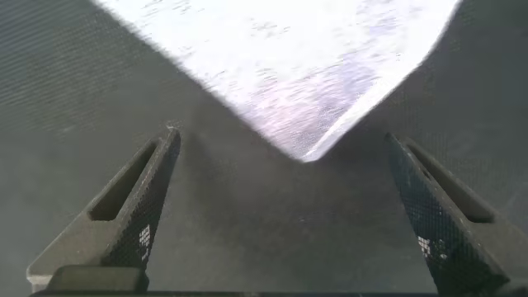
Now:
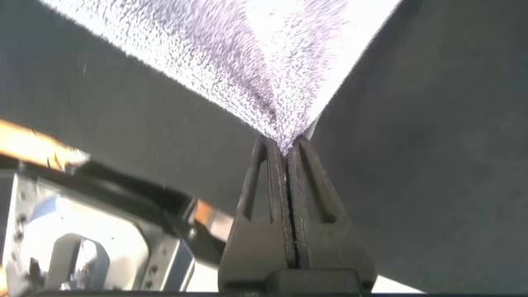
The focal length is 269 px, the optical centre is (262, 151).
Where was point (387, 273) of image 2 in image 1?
out of view
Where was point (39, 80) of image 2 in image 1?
out of view
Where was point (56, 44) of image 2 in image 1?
out of view
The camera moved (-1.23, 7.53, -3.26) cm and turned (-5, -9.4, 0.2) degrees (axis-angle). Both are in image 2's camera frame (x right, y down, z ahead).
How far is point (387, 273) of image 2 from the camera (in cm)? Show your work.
Match in image 1: out of view, so can't triangulate
Depth ≈ 26.5 cm
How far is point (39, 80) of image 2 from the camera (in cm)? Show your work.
Match in image 1: out of view, so can't triangulate
Depth ≈ 21.1 cm
